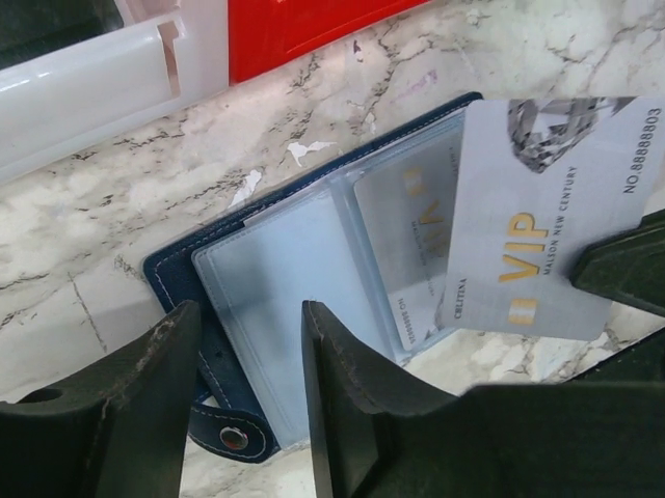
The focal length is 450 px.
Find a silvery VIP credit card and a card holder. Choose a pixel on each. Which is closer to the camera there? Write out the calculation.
Silvery VIP credit card: pixel (562, 156), depth ~ 13.5 cm
Card holder: pixel (284, 253), depth ~ 16.8 cm
Compare the depths: 13.5 < 16.8
Answer: silvery VIP credit card
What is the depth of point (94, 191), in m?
0.15
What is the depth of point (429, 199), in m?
0.19
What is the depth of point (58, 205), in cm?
14.4
